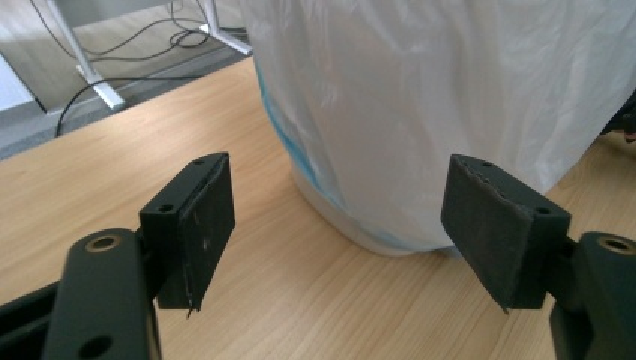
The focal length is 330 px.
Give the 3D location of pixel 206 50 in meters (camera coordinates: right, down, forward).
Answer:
(-0.652, -0.758, 1.889)

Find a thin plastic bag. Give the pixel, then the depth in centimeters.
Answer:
(452,98), 15.8 centimeters

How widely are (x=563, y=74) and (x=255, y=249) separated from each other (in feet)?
0.873

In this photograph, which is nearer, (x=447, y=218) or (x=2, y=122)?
(x=447, y=218)

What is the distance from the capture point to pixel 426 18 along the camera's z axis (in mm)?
137

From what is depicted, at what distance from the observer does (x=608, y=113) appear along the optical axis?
0.600 ft

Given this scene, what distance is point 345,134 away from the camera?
0.198m

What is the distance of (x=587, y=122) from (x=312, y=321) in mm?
233

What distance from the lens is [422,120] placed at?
6.62 inches

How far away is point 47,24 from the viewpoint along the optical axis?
6.038 ft

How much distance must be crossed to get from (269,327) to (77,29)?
253.8 cm

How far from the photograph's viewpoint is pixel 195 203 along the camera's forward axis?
7.9 cm

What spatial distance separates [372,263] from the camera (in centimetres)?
30.7

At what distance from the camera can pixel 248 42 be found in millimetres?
1962

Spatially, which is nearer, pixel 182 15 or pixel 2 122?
pixel 2 122

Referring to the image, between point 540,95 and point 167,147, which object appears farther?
point 167,147

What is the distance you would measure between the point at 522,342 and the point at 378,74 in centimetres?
25.1

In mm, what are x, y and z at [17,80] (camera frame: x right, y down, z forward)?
(-1292, -430, 1390)
